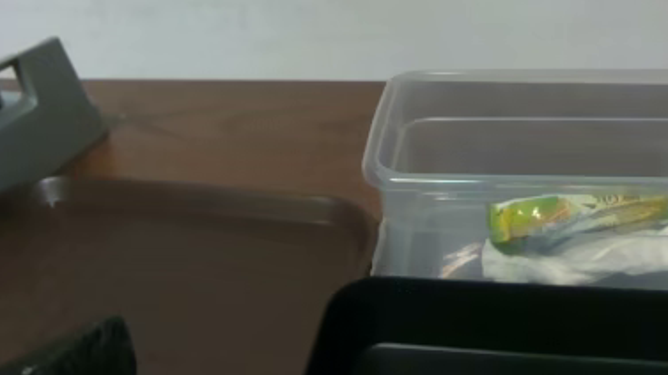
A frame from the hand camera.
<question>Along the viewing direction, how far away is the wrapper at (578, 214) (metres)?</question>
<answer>0.317 metres</answer>
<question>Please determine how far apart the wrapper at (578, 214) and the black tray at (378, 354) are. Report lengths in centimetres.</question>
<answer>13.7 centimetres</answer>
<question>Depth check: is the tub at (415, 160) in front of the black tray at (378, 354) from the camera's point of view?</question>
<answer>nope</answer>
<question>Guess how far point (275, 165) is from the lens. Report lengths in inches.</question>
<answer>19.3 inches</answer>
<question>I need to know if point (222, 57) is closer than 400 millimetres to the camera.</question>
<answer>nope</answer>
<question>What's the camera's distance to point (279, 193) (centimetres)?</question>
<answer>42.8 centimetres</answer>
